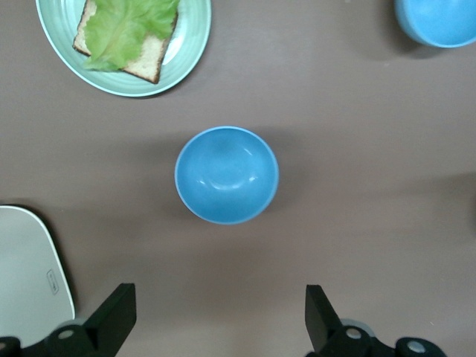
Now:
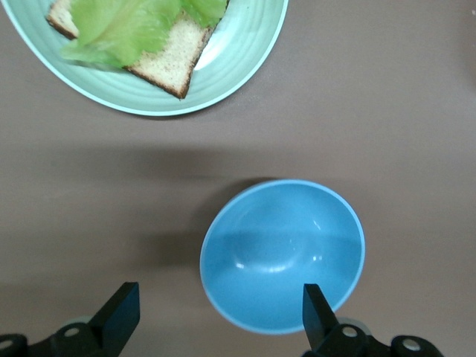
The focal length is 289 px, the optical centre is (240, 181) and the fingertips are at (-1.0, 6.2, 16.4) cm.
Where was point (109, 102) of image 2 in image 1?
[113, 91]
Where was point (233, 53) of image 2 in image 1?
[185, 51]
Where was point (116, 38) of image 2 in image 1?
[112, 52]
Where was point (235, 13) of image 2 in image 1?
[182, 25]
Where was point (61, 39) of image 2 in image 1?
[82, 57]
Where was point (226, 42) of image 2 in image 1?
[179, 45]
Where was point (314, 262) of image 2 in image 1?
[253, 180]
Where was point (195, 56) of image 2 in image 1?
[160, 56]
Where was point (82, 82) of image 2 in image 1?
[96, 81]
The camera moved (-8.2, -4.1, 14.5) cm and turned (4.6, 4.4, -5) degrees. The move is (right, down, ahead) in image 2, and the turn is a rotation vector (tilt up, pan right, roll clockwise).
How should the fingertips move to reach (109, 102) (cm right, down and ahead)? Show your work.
Same point in image 1: (113, 91)
Lens distortion: small, but the parallax is too slight for a reliable depth
Estimated depth ≈ 21.2 cm
Right of the camera = (x − centre x) × depth / focal length = (109 − 240) × 21.2 / 289 = -9.6 cm
Down from the camera = (y − centre y) × depth / focal length = (102 − 181) × 21.2 / 289 = -5.8 cm
Offset = (right, down, depth) − fingertips = (-9.6, -5.8, 21.2) − (-1.0, 6.2, 16.4) = (-8.6, -12.0, 4.8) cm
Between the fingers? no
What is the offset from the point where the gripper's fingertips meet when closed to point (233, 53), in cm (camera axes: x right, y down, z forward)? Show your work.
Same point in image 1: (185, 51)
Lens distortion: small
Corrected for the turn = (185, 51) rotated by (-4.6, -4.4, 5) degrees = (174, 71)
Disparity in x = 174 − 233 = -59 px
Pixels from centre = 174 − 240 = -66 px
Depth = (focal length × move right − pixels from centre × move ahead) / disparity = (289 × (-8.2) − (-66) × 14.5) / (-59) = (-2369.8 − (-957)) / (-59) = -1412.8 / (-59) = 23.9 cm
Right of the camera = (x − centre x) × depth / focal length = (233 − 240) × 23.9 / 289 = -0.6 cm
Down from the camera = (y − centre y) × depth / focal length = (53 − 181) × 23.9 / 289 = -10.6 cm
Offset = (right, down, depth) − fingertips = (-0.6, -10.6, 23.9) − (-1.0, 6.2, 16.4) = (0.4, -16.8, 7.5) cm
Between the fingers? no
